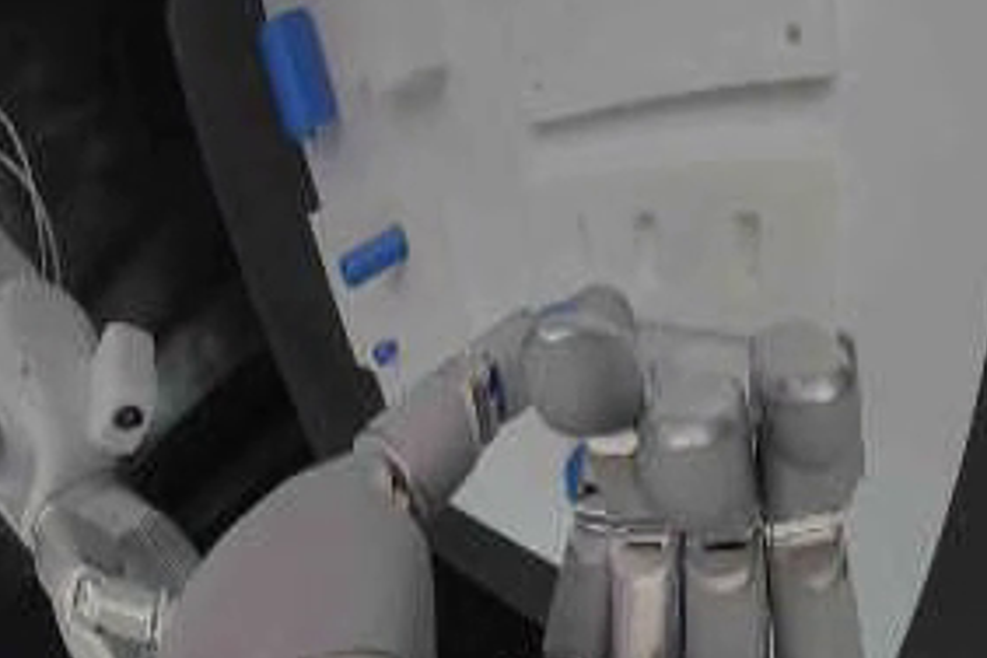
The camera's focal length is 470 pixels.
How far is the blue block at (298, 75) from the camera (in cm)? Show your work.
Physical size ≈ 6.2 cm
Edges: (283, 17), (315, 135)
Size in pixels = √((315 − 283)² + (135 − 17)²) = 122 px
Depth = focal length × physical size / size in pixels = 470 × 6.2 / 122 = 23.9 cm
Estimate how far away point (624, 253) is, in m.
0.165
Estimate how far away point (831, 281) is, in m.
0.125
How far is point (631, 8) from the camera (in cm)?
12.3
